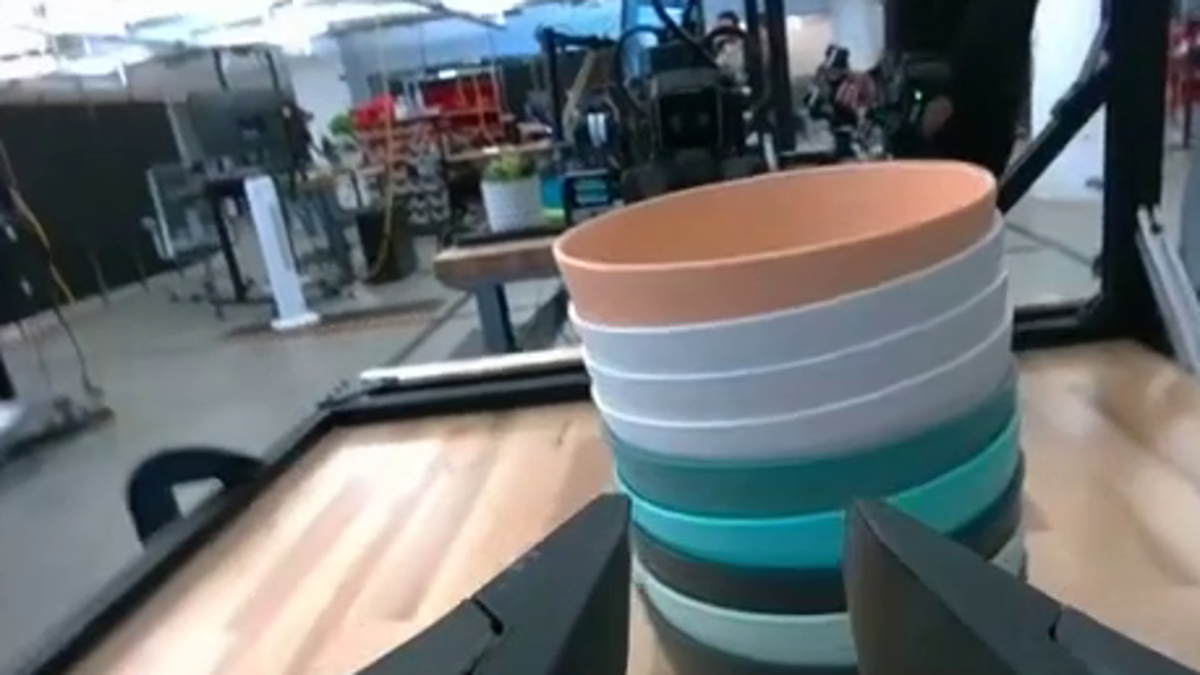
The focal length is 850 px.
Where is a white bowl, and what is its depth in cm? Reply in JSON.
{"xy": [783, 336], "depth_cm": 23.2}
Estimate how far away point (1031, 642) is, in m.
0.07
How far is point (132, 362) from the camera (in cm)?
493.5
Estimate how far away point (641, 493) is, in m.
0.28
